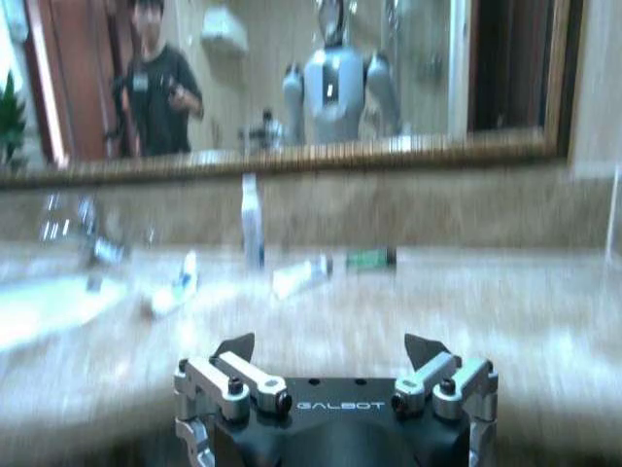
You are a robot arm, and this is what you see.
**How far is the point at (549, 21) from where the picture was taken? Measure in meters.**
Looks like 0.589 m.

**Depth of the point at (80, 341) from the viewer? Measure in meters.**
I'd estimate 0.459 m.

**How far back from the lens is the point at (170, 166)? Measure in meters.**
0.778 m from the camera.

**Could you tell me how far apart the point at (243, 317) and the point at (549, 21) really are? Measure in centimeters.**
Close to 68.6 cm.

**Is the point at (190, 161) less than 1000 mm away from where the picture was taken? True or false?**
true

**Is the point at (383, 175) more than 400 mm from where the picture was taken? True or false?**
true

